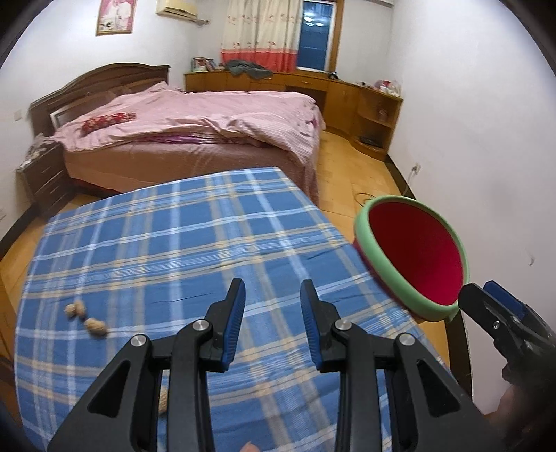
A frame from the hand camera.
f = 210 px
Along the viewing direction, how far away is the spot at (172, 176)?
~3.0 ft
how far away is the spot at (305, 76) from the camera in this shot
~8.0 ft
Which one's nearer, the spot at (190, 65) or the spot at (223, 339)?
the spot at (223, 339)
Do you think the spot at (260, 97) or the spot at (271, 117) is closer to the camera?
the spot at (271, 117)
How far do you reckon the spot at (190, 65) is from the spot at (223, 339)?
~13.4 ft
